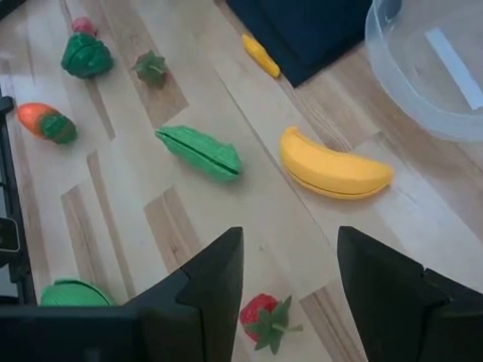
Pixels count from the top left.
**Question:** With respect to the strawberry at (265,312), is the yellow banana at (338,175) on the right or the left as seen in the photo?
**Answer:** right

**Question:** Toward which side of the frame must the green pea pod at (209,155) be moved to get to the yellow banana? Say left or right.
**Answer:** right

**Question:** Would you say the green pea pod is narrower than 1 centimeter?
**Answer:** no

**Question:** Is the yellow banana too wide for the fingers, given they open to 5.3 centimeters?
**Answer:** no

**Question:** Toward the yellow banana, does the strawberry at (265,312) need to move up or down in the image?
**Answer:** up

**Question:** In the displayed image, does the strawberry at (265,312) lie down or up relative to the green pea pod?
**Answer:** down

